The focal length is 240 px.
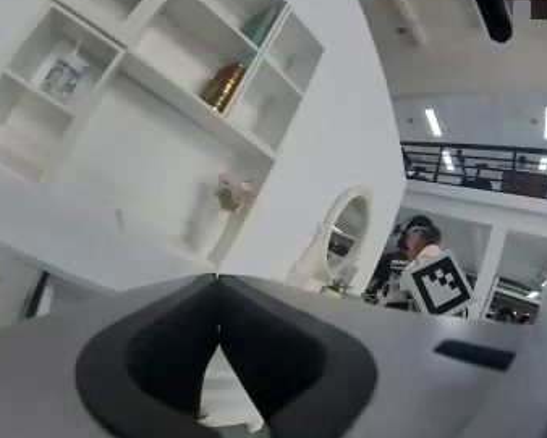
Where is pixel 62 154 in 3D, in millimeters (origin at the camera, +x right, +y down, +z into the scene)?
(-668, -176, 578)

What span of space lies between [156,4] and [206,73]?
1.365 ft

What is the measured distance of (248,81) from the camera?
0.819m

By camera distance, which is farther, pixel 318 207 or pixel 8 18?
pixel 318 207

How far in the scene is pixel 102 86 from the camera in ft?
1.798

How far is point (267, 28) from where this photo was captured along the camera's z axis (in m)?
0.816

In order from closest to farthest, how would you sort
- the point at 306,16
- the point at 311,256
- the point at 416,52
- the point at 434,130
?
the point at 306,16 → the point at 311,256 → the point at 416,52 → the point at 434,130

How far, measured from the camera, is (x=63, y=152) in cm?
59.5

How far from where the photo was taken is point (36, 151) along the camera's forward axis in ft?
1.963

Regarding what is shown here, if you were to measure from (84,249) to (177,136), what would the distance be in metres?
0.647

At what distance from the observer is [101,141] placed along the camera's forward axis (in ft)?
2.440

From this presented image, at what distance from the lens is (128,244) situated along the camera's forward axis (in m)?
0.642

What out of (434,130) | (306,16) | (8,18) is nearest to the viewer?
(8,18)

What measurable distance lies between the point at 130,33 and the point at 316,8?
1.268 metres

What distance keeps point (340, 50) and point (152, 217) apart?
157.4 cm

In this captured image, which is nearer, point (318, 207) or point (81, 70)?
point (81, 70)

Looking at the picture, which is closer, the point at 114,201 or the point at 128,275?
the point at 128,275

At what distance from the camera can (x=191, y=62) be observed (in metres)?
0.859

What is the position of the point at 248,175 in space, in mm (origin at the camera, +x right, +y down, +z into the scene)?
(-108, -191, 1070)

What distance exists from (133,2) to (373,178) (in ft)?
6.655

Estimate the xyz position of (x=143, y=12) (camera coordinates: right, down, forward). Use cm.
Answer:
(-37.4, -61.7, 49.1)

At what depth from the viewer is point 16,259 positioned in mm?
275

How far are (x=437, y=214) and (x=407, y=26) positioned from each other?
164.35 inches
